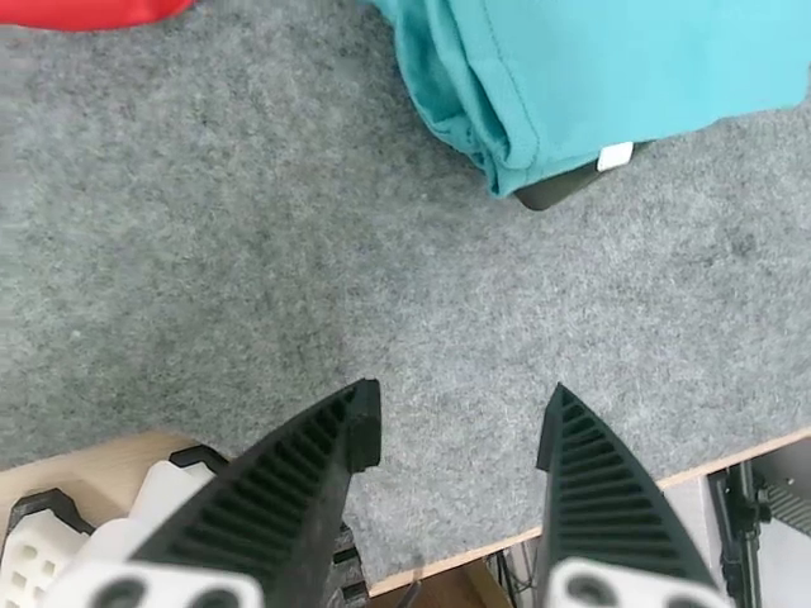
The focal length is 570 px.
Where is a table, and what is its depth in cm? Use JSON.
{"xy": [191, 253], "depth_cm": 21.0}
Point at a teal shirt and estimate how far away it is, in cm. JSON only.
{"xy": [596, 65], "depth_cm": 19.2}
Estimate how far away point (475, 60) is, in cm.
18.1
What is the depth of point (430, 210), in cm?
23.0
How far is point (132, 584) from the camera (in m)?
0.071
